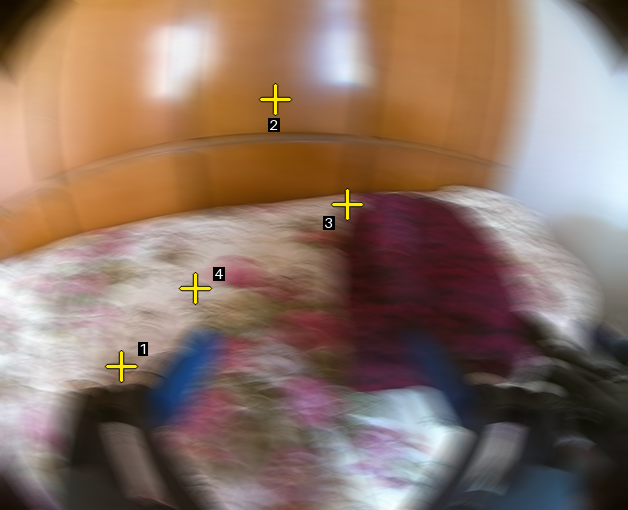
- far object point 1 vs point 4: point 4
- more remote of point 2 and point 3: point 3
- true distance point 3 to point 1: 49.9 cm
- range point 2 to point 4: 39.1 cm
